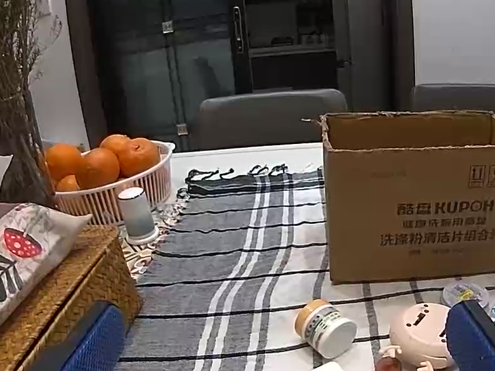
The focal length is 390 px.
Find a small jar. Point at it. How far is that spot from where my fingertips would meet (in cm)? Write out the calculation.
Where the fingertips would meet: at (284, 294), depth ≈ 13.1 cm
Small jar: at (329, 332), depth ≈ 29.9 cm
Forward = object depth - fingertip depth = 29.9 - 13.1 = 16.8 cm
Right of the fingertips ≈ 3.6 cm
Down from the fingertips ≈ 7.7 cm
Distance = √(forward² + right² + down²) = √(16.8² + 3.6² + 7.7²) = 18.8 cm
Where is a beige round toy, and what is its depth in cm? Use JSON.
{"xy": [417, 330], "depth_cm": 28.9}
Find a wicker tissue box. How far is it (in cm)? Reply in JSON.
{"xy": [93, 272], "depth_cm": 31.0}
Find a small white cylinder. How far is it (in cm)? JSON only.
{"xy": [136, 209], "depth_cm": 51.0}
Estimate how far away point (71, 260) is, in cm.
31.9
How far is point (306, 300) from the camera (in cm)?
39.1
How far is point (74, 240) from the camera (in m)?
0.326
